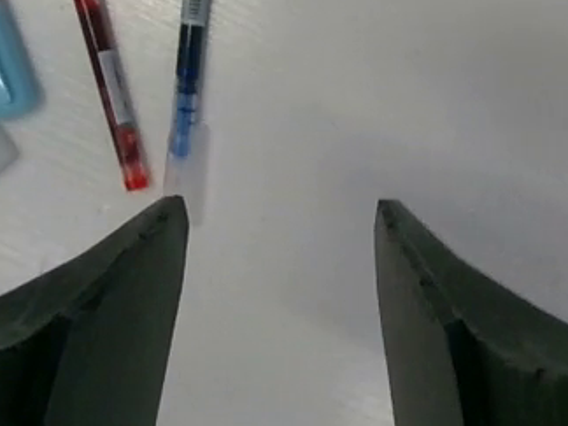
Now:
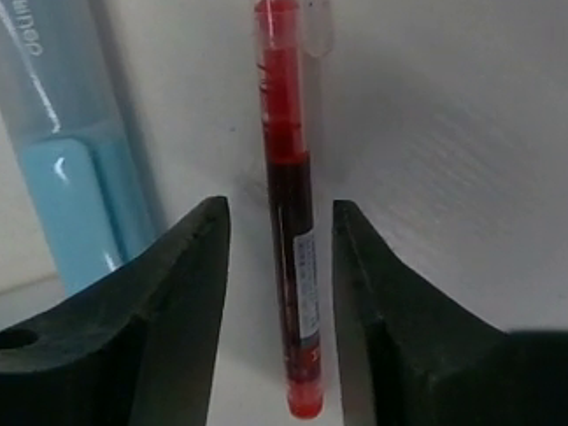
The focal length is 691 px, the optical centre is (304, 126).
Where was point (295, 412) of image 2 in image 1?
[128, 187]
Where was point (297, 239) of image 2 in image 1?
[100, 54]
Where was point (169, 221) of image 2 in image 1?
[35, 68]
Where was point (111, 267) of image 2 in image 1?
out of view
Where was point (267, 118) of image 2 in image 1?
out of view
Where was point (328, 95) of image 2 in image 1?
out of view
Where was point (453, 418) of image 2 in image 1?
on the gripper
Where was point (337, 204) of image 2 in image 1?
on the gripper
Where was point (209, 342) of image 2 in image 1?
on the gripper
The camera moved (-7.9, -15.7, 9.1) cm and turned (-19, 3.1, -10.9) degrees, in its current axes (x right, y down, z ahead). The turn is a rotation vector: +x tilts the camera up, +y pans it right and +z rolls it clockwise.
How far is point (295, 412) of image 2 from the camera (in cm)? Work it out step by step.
Same point in image 1: (128, 187)
Lens distortion: small
Without the rotation = (128, 187) rotated by (19, -3.1, 10.9) degrees = (94, -86)
Parallax in y = -86 − 412 = -498 px
Pixels from centre = -86 − 126 = -212 px
Depth = (focal length × move down − pixels from centre × move ahead) / parallax = (691 × (-15.7) − (-212) × 9.1) / (-498) = (-10848.7 − (-1929.2)) / (-498) = -8919.5 / (-498) = 17.9 cm
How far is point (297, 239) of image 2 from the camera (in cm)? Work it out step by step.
Same point in image 1: (100, 54)
Lens distortion: small
Without the rotation = (100, 54) rotated by (19, -3.1, 10.9) degrees = (77, -246)
Parallax in y = -246 − 239 = -485 px
Pixels from centre = -246 − 126 = -372 px
Depth = (focal length × move down − pixels from centre × move ahead) / parallax = (691 × (-15.7) − (-372) × 9.1) / (-485) = (-10848.7 − (-3385.2)) / (-485) = -7463.5 / (-485) = 15.4 cm
